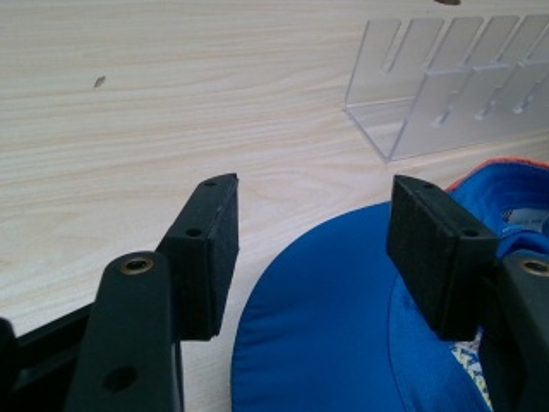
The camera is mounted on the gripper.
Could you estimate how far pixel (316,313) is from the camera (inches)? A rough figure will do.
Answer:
6 inches
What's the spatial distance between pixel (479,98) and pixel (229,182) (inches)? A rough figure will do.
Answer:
8 inches
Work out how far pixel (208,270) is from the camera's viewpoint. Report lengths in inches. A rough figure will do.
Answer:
3 inches
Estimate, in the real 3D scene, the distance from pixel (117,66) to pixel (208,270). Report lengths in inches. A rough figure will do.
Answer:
10 inches
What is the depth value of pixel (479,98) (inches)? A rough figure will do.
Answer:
9 inches
